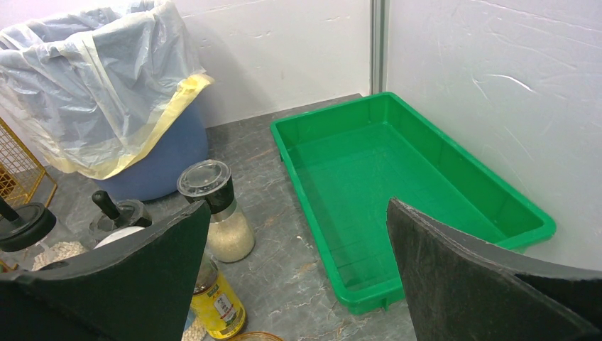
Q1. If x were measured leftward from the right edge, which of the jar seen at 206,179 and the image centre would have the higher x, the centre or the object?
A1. the object

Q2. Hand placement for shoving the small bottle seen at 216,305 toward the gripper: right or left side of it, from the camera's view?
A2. left

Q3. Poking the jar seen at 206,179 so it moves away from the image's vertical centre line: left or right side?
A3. right

